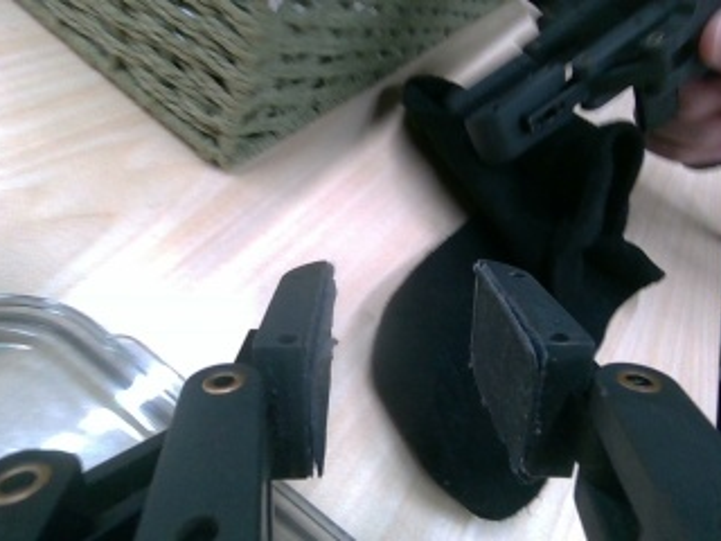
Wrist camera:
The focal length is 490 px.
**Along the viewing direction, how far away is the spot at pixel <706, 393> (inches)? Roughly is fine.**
9 inches or so.

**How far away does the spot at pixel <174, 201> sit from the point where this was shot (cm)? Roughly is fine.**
17 centimeters, roughly.

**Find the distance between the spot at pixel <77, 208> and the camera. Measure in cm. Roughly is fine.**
The depth is 16 centimeters.

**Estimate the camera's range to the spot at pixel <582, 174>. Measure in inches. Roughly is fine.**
About 9 inches from the camera.

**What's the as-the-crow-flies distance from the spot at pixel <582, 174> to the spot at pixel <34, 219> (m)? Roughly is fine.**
0.22 meters or so.

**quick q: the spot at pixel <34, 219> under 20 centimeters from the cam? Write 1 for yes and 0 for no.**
1

